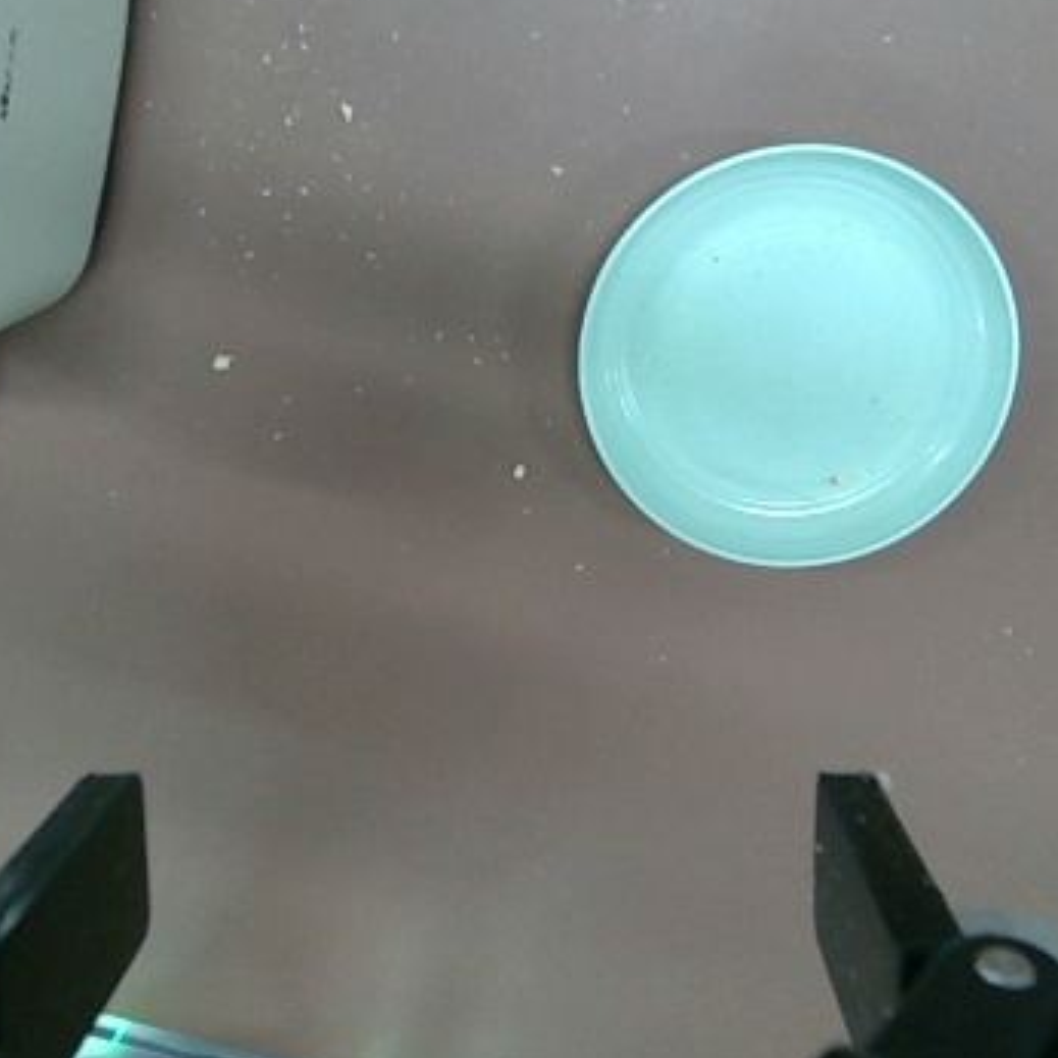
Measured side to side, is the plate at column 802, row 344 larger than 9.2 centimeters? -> yes
